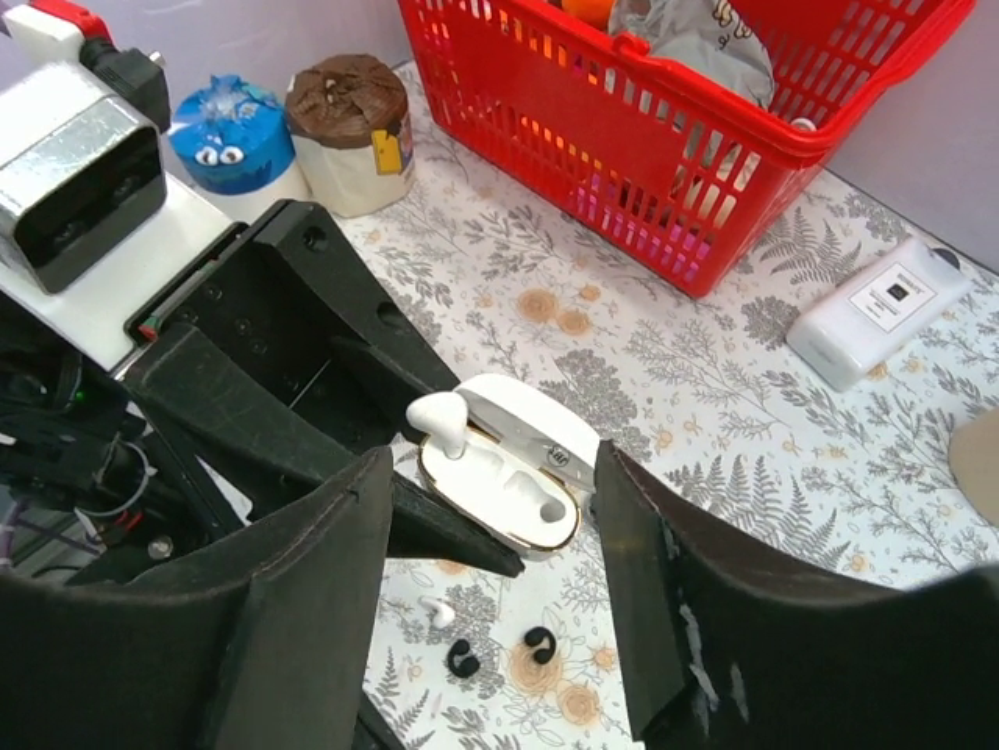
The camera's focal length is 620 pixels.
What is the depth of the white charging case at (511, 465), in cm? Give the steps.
Real size ≈ 4.1 cm
Edges: (476, 519), (554, 402)
Size in pixels = sqrt((554 - 476)^2 + (519 - 402)^2) = 141 px
Depth = focal length * real size / size in pixels = 620 * 4.1 / 141 = 18.0 cm
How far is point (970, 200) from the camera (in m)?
0.622
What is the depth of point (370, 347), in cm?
19.4
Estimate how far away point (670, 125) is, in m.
0.456
